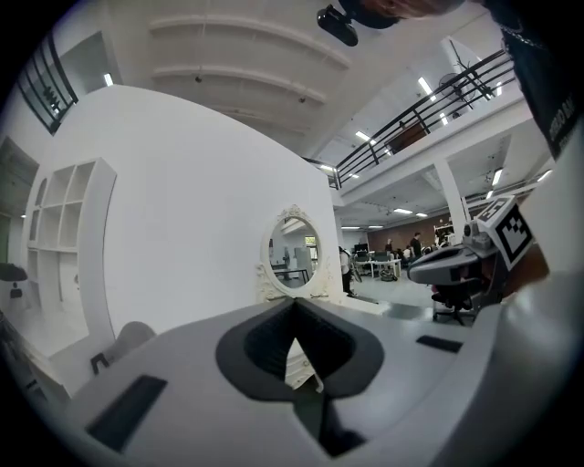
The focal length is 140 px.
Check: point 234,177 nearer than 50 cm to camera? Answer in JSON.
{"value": false}
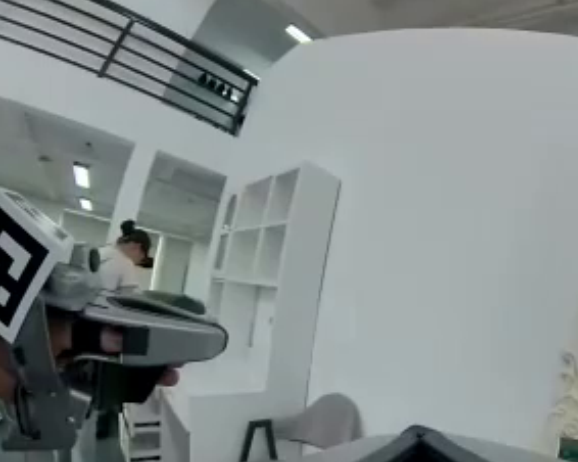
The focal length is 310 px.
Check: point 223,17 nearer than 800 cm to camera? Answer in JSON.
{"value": true}
